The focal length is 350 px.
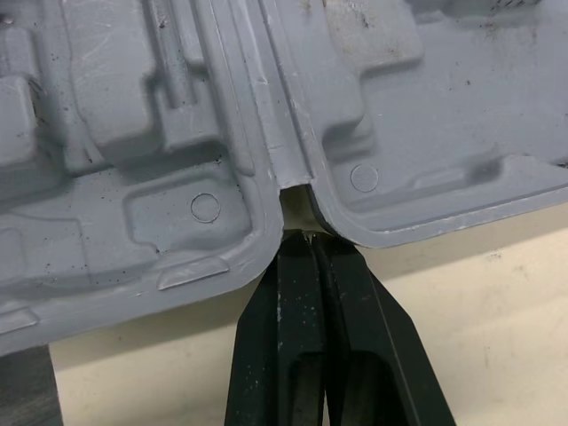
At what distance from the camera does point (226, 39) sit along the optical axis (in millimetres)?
83

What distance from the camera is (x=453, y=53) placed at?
0.106 meters

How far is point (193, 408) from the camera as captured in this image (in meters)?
0.092

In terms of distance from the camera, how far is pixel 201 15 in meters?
0.084

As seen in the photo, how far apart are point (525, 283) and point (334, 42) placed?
0.304 feet

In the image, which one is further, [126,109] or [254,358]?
[126,109]

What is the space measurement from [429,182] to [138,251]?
0.083m

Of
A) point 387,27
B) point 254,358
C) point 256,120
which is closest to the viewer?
point 254,358

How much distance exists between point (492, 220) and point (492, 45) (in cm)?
6.0

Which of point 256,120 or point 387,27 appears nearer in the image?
point 256,120

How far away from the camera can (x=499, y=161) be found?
3.85 inches

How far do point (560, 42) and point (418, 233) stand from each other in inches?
3.47

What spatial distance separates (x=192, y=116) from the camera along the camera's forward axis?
8.6cm

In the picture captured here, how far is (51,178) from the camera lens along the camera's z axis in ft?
0.284

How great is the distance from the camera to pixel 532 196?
0.291ft

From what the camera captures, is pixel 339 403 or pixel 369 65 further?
pixel 369 65

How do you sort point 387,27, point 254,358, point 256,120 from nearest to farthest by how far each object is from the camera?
1. point 254,358
2. point 256,120
3. point 387,27

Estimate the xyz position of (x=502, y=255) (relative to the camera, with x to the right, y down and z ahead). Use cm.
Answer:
(6.8, 1.3, 10.4)

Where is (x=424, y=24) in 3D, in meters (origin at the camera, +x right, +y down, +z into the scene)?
(0.044, -0.059, 0.105)

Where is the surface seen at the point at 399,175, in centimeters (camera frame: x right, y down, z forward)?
(3.4, -1.1, 9.9)

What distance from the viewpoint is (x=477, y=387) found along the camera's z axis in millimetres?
100

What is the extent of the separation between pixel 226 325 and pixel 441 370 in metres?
0.064

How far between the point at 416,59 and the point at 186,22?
2.65 inches
